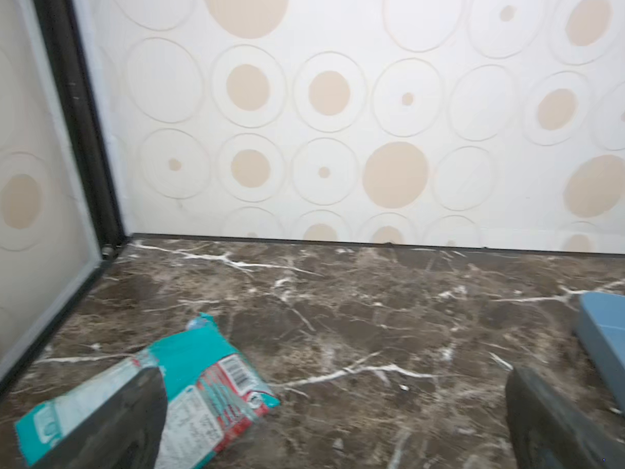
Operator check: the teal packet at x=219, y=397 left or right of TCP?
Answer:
left
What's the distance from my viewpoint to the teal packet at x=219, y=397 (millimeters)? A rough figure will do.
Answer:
approximately 287 mm
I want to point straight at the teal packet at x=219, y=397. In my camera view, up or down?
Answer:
down
